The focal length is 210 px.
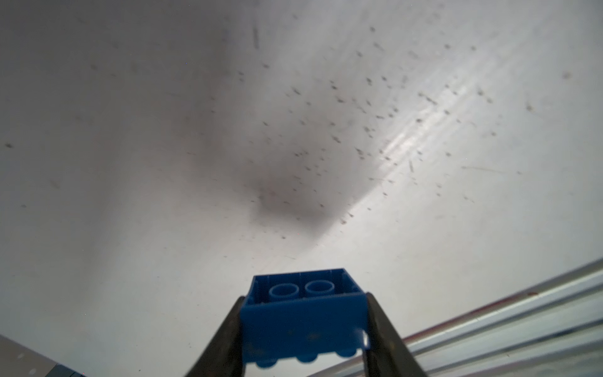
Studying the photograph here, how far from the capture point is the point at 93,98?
4.73 inches

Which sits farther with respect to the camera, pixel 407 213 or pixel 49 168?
pixel 49 168

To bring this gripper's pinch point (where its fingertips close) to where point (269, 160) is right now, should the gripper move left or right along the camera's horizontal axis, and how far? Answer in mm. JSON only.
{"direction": "left", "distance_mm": 18}

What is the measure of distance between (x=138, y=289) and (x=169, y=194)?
13.0 centimetres

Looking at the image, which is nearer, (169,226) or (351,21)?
(351,21)

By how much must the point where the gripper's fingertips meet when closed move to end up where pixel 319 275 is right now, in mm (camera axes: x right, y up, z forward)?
(9, 9, 7)

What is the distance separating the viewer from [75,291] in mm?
231

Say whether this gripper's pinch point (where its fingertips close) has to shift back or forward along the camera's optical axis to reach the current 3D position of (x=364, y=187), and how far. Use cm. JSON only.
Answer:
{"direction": "forward", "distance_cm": 2.2}

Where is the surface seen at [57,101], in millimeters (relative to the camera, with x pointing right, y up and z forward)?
(-144, 46, 125)

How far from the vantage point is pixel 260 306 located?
7.4 centimetres

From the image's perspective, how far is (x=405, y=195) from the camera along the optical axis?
0.378 feet

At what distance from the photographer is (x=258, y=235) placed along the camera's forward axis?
0.483 feet

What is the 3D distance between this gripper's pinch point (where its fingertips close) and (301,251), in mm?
52

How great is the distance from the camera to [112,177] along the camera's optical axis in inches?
5.71

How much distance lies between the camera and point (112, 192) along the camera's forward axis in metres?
0.152

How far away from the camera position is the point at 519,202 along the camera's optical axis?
0.349 ft

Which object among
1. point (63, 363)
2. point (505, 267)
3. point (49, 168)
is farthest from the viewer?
point (63, 363)

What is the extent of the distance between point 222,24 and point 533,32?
0.122 meters

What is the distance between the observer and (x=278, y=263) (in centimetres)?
15.7

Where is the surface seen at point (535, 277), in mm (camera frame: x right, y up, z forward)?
(140, -52, 126)

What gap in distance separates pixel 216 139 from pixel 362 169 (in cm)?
8.2

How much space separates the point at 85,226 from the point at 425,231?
0.840 ft

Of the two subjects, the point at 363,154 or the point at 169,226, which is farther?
the point at 169,226

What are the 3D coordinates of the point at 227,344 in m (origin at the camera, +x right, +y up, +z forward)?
(-0.024, -0.049, 0.069)

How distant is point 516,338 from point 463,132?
159mm

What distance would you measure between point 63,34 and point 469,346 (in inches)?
12.53

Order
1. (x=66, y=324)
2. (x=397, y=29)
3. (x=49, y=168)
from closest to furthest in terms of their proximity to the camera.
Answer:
(x=397, y=29), (x=49, y=168), (x=66, y=324)
